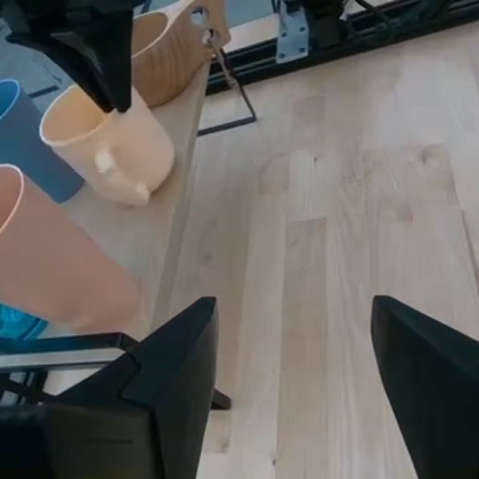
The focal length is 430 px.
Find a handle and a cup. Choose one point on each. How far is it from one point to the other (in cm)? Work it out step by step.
Handle: pixel (131, 192), depth ~ 38.2 cm
Cup: pixel (113, 145), depth ~ 33.9 cm
Gap in the image plane ~ 3.2 cm
Depth gap = 38.2 - 33.9 = 4.3 cm
Distance = sqrt(gap in the image plane**2 + depth gap**2) = sqrt(3.2**2 + 4.3**2) = 5.4 cm
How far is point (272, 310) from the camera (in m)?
0.459
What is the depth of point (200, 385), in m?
0.084
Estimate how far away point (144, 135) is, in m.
0.353
